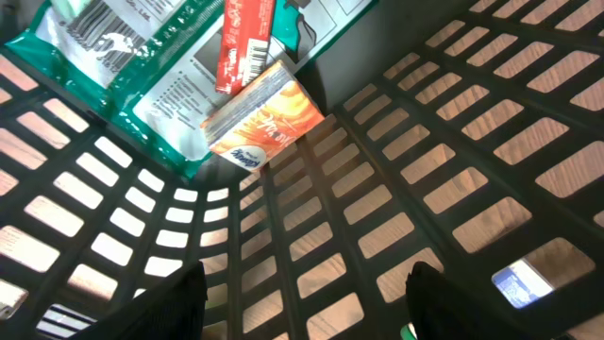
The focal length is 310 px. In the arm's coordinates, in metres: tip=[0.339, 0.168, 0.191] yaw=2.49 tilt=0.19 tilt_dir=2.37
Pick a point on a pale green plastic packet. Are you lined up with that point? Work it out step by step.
Pale green plastic packet: pixel (118, 56)
Where the gripper would land: (267, 132)
Gap right in the picture ≈ -0.094 m
Gap up in the picture ≈ 0.047 m
Picture right, in the arm's axes = (cos(yaw), sin(yaw)) = (cos(2.49), sin(2.49)) = (-0.795, 0.606)
Picture up, in the arm's axes = (-sin(yaw), cos(yaw)) = (-0.606, -0.795)
Move = gap right * picture right + gap up * picture up = -0.094 * (-0.795, 0.606) + 0.047 * (-0.606, -0.795) = (0.046, -0.094) m
Target = tip + move = (0.339, 0.168) + (0.046, -0.094) = (0.385, 0.074) m
Length of the move = sqrt(0.046^2 + (-0.094)^2) = 0.105 m
Lined up (within 0.02 m)? 0.105 >= 0.02, so no
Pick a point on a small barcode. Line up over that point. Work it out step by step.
Small barcode: pixel (104, 34)
Where the gripper would land: (267, 132)
Gap right in the picture ≈ -0.099 m
Gap up in the picture ≈ 0.060 m
Picture right, in the arm's axes = (cos(yaw), sin(yaw)) = (cos(2.49), sin(2.49)) = (-0.795, 0.606)
Picture up, in the arm's axes = (-sin(yaw), cos(yaw)) = (-0.606, -0.795)
Move = gap right * picture right + gap up * picture up = -0.099 * (-0.795, 0.606) + 0.060 * (-0.606, -0.795) = (0.042, -0.108) m
Target = tip + move = (0.339, 0.168) + (0.042, -0.108) = (0.381, 0.060) m
Length of the move = sqrt(0.042^2 + (-0.108)^2) = 0.116 m
Lined up before the move (within 0.02 m)? 0.116 >= 0.02, so no
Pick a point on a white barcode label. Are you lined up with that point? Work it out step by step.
White barcode label: pixel (257, 45)
Where the gripper would land: (267, 132)
Gap right in the picture ≈ -0.003 m
Gap up in the picture ≈ 0.054 m
Picture right, in the arm's axes = (cos(yaw), sin(yaw)) = (cos(2.49), sin(2.49)) = (-0.795, 0.606)
Picture up, in the arm's axes = (-sin(yaw), cos(yaw)) = (-0.606, -0.795)
Move = gap right * picture right + gap up * picture up = -0.003 * (-0.795, 0.606) + 0.054 * (-0.606, -0.795) = (-0.030, -0.045) m
Target = tip + move = (0.339, 0.168) + (-0.030, -0.045) = (0.309, 0.123) m
Length of the move = sqrt((-0.030)^2 + (-0.045)^2) = 0.054 m
Lined up (within 0.02 m)? 0.054 >= 0.02, so no
